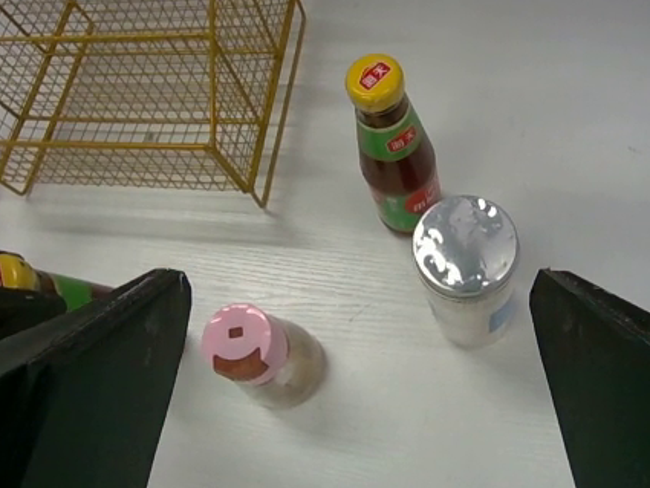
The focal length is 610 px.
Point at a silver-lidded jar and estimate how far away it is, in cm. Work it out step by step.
Location: (465, 239)
Opposite edges: (419, 271), (514, 271)
Size in pixels = 514 − 419 = 95 px
True size ≈ 5.0 cm
Distance = focal length × true size / size in pixels = 610 × 5.0 / 95 = 32.1 cm
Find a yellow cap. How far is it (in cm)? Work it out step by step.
Location: (373, 78)
Opposite edges: (347, 92), (402, 73)
Size in pixels = √((402 − 347)² + (92 − 73)²) = 58 px
True size ≈ 3.2 cm
Distance = focal length × true size / size in pixels = 610 × 3.2 / 58 = 33.7 cm
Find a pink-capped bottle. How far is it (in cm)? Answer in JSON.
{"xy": [262, 352], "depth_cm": 36.7}
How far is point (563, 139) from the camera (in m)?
0.503
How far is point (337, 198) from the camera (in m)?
0.521
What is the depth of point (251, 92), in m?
0.579
